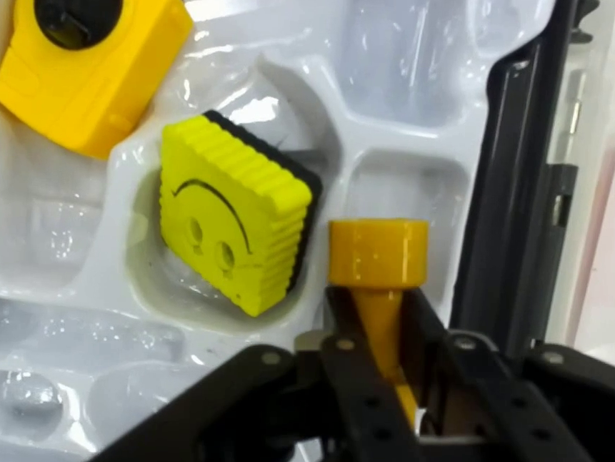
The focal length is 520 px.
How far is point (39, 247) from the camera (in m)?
0.178
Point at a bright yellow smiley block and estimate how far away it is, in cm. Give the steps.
Pixel: (231, 214)
Edges: (160, 165), (298, 256)
Size in pixels = √((298 - 160)² + (256 - 165)²) = 165 px
True size ≈ 5.2 cm
Depth = focal length · true size / size in pixels = 520 · 5.2 / 165 = 16.4 cm
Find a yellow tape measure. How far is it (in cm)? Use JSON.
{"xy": [89, 79], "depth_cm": 16.3}
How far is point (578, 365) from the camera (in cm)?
11.7
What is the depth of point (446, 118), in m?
0.172
